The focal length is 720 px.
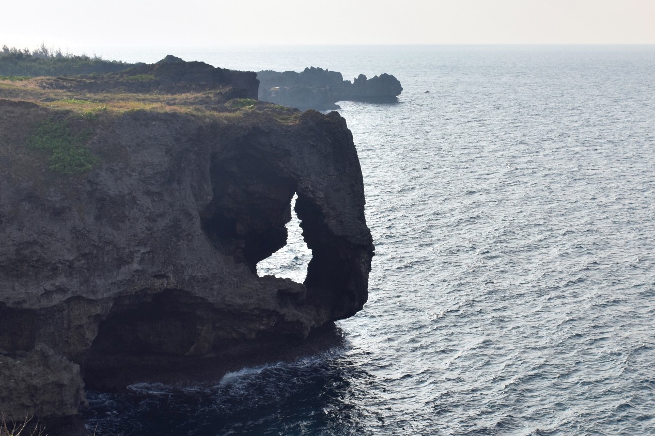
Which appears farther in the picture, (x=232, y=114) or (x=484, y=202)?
(x=484, y=202)

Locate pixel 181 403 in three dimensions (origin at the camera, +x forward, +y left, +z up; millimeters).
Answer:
(36812, 7390, -9430)

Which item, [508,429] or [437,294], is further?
[437,294]

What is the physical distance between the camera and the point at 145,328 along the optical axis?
39798 mm

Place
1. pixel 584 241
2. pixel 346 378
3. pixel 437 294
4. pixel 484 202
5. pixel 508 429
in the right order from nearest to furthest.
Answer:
pixel 508 429 → pixel 346 378 → pixel 437 294 → pixel 584 241 → pixel 484 202

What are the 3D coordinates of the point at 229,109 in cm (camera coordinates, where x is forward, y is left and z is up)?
(4619, 599, 668)

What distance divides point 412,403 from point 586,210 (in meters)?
41.5

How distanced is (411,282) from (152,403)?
22.4m

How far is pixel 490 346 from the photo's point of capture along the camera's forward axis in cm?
4123

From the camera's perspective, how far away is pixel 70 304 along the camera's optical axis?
34906 mm

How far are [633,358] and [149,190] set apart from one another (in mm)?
27649

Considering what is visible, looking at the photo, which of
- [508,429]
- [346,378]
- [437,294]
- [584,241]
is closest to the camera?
[508,429]

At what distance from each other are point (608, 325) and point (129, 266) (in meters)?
28.0

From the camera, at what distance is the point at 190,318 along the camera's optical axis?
1562 inches

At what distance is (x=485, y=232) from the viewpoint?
63.3m

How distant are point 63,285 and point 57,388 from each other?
16.5ft

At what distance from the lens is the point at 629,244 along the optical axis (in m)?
58.1

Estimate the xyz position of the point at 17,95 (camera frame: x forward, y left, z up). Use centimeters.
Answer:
(4802, 1929, 756)

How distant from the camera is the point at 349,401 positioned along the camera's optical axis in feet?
119

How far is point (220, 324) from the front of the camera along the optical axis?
40317 mm

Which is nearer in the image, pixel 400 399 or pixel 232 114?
pixel 400 399

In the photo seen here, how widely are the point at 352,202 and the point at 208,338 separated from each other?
38.0 ft

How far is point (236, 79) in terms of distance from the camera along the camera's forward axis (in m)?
64.2
